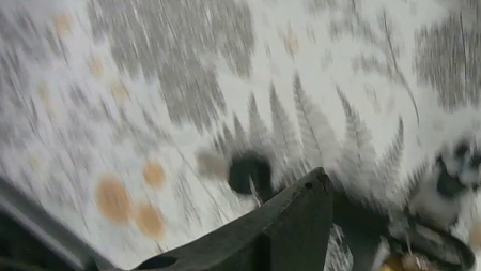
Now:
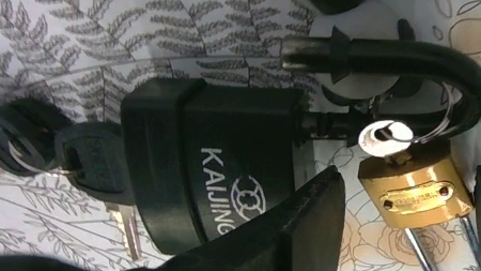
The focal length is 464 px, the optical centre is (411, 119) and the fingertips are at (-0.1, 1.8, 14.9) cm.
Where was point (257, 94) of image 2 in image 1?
[370, 215]
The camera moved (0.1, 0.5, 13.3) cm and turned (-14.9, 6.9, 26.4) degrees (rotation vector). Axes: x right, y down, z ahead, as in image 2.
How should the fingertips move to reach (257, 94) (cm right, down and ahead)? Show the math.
Match in image 1: (370, 215)
Lens distortion: small
Without the rotation = (370, 215) rotated by (14.9, -6.9, -26.4) degrees = (336, 118)
Disparity in x = 336 - 257 = 79 px
Pixels from centre = 336 - 411 = -75 px
Depth = (focal length * move right - pixels from centre * move ahead) / disparity = (464 * 0.1 - (-75) * 13.3) / 79 = (46.4 - (-997.5)) / 79 = 1043.9 / 79 = 13.2 cm
Right of the camera = (x - centre x) * depth / focal length = (257 - 411) * 13.2 / 464 = -4.4 cm
Down from the camera = (y - centre y) * depth / focal length = (94 - 119) * 13.2 / 464 = -0.7 cm
Offset = (right, down, depth) - fingertips = (-4.4, -0.7, 13.2) - (-0.1, 1.8, 14.9) = (-4.3, -2.5, -1.7) cm
If I closed now, would that point be between the fingertips? no
